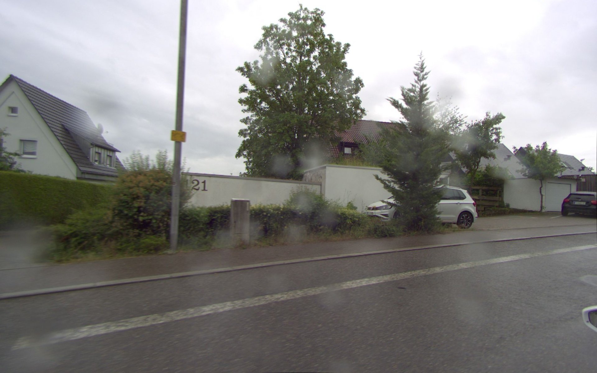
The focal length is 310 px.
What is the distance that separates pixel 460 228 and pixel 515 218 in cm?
728

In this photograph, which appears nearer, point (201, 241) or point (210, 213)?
point (201, 241)

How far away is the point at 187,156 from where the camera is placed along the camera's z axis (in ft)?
21.7

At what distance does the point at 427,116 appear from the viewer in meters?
9.85

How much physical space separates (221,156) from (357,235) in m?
6.65

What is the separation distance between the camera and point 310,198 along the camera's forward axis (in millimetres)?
8204

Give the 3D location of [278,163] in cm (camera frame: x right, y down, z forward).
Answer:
(-152, -164, 2095)

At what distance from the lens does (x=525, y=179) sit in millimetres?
21508

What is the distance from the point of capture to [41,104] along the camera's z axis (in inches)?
851

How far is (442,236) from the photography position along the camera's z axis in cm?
906

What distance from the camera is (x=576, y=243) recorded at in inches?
342

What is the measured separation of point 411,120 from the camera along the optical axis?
9.58 meters

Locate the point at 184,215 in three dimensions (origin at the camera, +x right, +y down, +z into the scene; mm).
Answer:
(-2546, 570, 6696)

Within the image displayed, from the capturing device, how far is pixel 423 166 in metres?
9.08

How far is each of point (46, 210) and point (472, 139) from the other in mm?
24010

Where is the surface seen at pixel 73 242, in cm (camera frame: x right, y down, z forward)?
(-434, 99, 584)

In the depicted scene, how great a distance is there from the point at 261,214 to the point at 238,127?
14.7 metres

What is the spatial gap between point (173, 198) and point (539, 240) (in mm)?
10041

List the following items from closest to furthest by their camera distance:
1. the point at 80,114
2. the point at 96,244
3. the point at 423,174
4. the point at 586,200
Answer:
1. the point at 96,244
2. the point at 423,174
3. the point at 586,200
4. the point at 80,114

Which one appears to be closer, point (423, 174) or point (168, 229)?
point (168, 229)

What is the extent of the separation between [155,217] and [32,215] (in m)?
10.9

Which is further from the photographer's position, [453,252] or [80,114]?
[80,114]

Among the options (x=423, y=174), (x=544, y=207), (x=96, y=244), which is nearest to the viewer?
(x=96, y=244)
